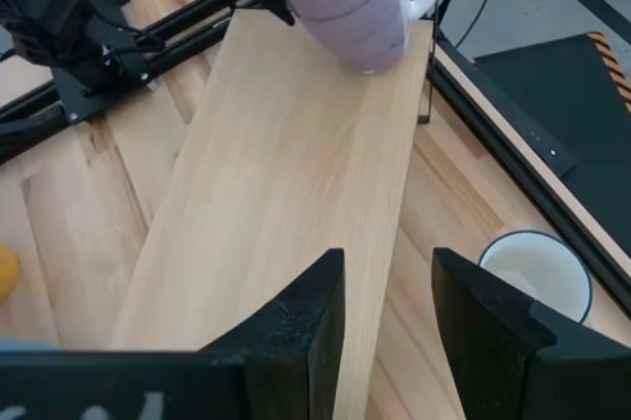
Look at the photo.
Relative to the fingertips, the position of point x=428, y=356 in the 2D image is lower.
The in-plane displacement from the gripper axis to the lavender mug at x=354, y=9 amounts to 0.9 cm left and 7.3 cm up.
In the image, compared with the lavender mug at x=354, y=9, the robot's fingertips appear lower.
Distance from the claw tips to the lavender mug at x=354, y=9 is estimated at 22.8 cm.
